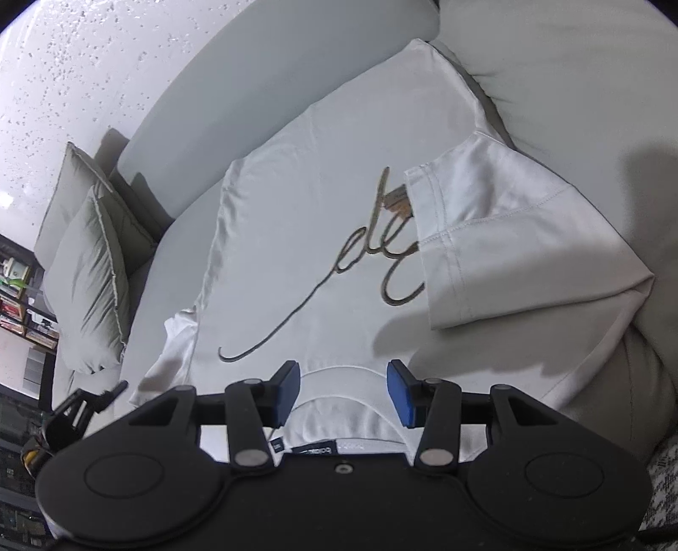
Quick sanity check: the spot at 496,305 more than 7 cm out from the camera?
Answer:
yes
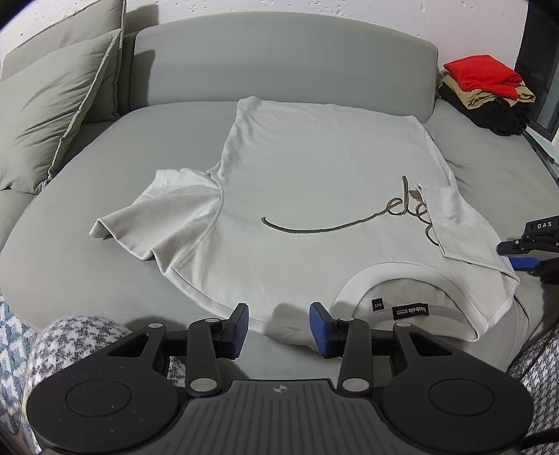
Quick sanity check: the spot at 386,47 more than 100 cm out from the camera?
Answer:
no
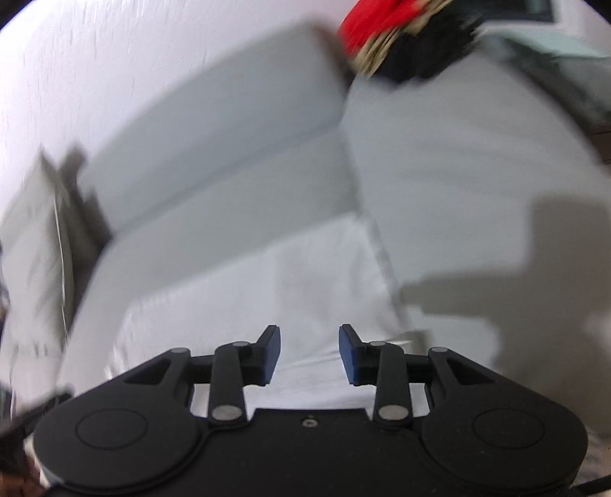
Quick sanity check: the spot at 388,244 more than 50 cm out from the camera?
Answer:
no
